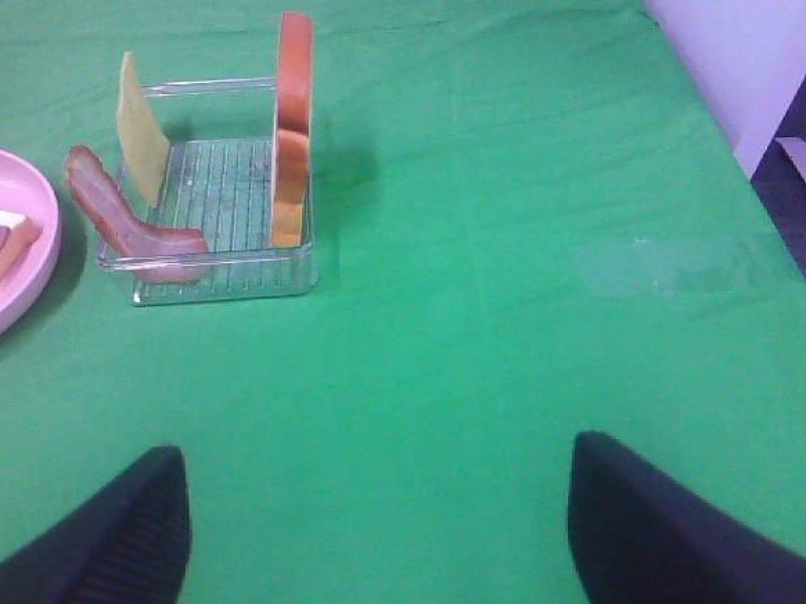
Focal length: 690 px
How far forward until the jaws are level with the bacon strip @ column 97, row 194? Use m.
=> ~0.325 metres.
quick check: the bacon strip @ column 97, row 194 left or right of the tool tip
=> Left.
